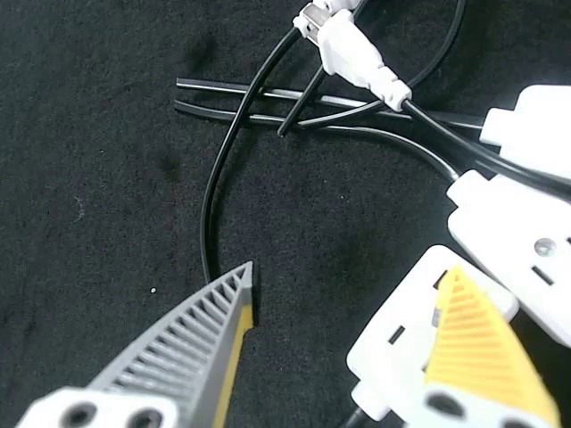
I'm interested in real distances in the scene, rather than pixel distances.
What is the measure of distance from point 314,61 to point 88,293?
153mm

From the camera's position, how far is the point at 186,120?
19.5 cm

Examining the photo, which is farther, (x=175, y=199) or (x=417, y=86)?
(x=175, y=199)

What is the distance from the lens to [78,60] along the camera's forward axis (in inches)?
8.91

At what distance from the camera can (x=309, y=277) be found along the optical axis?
6.44 inches

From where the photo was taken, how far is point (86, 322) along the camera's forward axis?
0.196m

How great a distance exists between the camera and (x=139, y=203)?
0.645 ft

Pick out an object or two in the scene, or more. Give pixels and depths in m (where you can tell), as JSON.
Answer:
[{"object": "loose white plug", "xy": [357, 58], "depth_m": 0.149}, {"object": "white outlet socket", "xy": [393, 335]}, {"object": "black cord", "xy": [210, 195]}]

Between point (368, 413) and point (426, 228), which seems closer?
point (368, 413)

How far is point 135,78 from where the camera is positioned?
21.0cm

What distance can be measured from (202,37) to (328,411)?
17.6 centimetres

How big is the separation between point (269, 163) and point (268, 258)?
0.041 meters

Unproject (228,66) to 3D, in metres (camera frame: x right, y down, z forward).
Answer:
(-0.022, -0.067, 0.192)

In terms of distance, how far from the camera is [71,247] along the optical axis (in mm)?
206

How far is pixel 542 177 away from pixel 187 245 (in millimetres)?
138

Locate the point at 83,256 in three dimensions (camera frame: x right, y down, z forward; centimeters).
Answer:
(-9.6, 2.4, 20.3)

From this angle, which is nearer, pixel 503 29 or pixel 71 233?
pixel 503 29

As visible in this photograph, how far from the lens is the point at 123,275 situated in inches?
7.62
